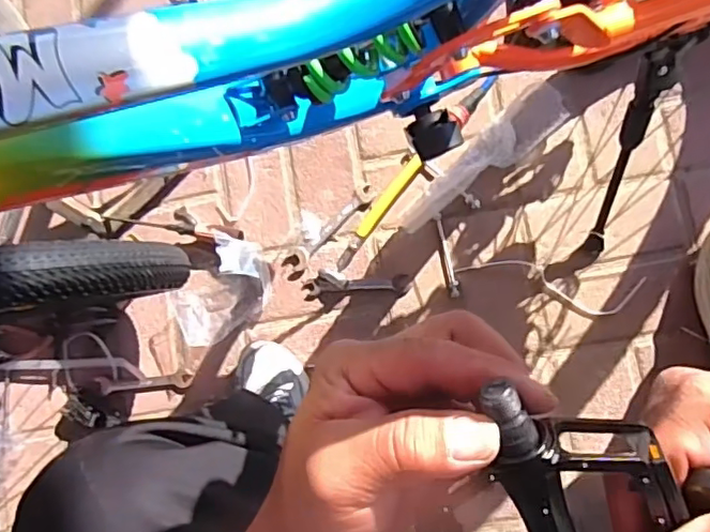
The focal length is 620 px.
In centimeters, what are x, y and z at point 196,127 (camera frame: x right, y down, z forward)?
(-10.0, -8.7, 39.3)

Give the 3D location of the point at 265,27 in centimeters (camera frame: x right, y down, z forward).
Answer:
(-4.2, -11.2, 29.4)

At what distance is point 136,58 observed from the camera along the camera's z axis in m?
0.264

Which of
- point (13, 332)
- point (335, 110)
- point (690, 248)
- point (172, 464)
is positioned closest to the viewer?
point (172, 464)

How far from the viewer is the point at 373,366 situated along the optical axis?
24.8 cm

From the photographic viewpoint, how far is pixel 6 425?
893 millimetres

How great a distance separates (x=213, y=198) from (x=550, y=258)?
18.66 inches

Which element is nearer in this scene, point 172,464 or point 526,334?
point 172,464

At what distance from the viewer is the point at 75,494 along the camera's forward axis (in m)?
0.345

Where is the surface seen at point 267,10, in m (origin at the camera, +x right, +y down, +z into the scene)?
(-0.041, -0.120, 0.294)

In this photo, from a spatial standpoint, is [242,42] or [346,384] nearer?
[346,384]

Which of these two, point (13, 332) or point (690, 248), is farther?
point (13, 332)

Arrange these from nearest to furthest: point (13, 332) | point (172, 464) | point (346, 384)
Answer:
point (346, 384) < point (172, 464) < point (13, 332)

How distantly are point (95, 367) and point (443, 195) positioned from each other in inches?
21.55

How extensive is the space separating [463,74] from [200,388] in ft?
1.824

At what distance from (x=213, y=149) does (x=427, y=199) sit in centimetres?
45.4

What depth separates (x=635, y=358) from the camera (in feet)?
2.503

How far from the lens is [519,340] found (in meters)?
0.800

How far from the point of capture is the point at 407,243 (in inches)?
32.46

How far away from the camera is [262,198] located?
0.875m

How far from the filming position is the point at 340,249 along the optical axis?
841 mm

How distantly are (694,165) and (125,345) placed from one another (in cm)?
79.9

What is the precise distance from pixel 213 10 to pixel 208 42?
0.015 metres
